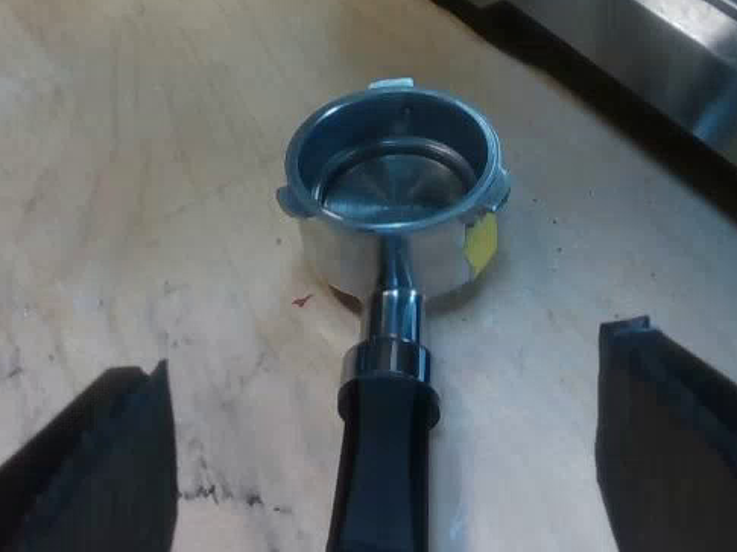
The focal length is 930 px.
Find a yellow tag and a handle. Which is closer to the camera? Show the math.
Yellow tag: at (482, 233), depth ≈ 24.8 cm
Handle: at (391, 411), depth ≈ 22.1 cm
Depths: 22.1 < 24.8
Closer: handle
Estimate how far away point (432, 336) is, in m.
0.26
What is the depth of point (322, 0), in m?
0.36
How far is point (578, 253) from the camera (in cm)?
28.0
